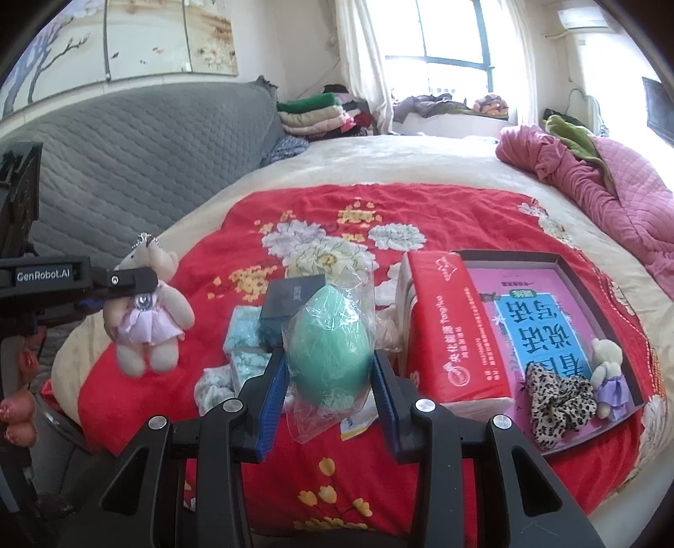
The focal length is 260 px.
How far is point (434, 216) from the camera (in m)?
0.529
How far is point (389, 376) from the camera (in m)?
0.096
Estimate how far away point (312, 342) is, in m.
0.109
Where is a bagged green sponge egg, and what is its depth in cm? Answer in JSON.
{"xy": [328, 350], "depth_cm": 10.7}
